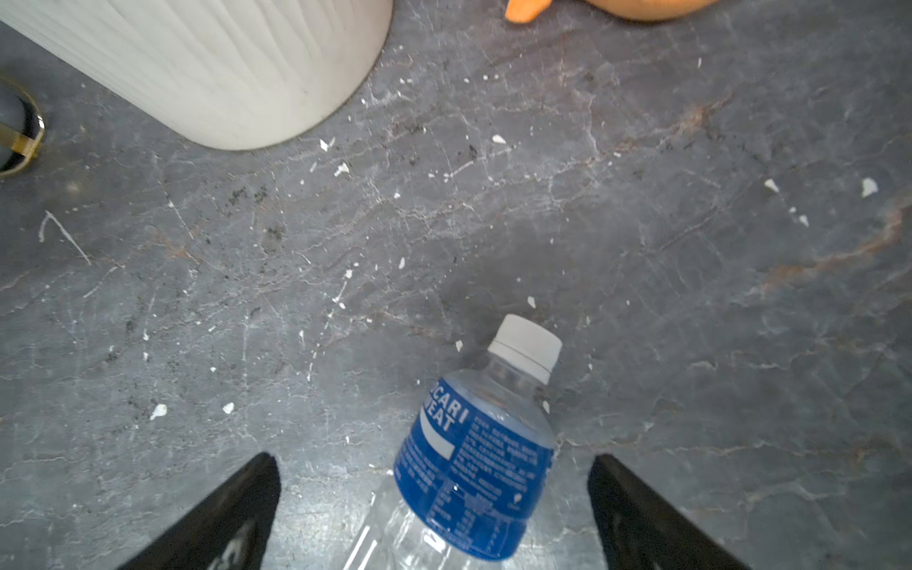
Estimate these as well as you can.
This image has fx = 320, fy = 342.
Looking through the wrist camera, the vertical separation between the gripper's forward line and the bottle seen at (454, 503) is 0.038 meters down.
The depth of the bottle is 0.122 meters.
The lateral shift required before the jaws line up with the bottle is 0.009 meters right.
